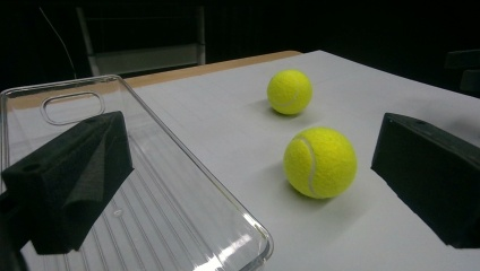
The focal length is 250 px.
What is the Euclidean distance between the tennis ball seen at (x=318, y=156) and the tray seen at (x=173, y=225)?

13.3 centimetres

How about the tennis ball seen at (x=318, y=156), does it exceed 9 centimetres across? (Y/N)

N

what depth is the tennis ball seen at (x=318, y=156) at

20.5 centimetres

